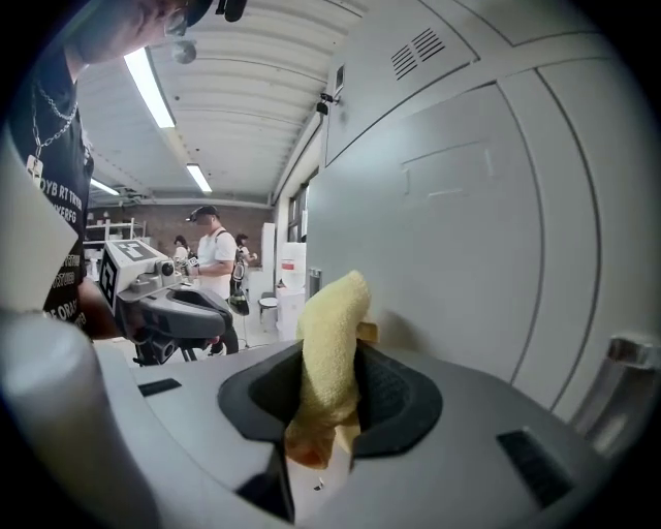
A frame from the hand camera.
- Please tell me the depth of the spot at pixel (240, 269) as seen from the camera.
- approx. 1.5 m
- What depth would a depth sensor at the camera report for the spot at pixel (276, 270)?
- approx. 3.8 m
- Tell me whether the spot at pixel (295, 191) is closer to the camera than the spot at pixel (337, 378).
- nope
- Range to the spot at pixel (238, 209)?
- approx. 4.1 m
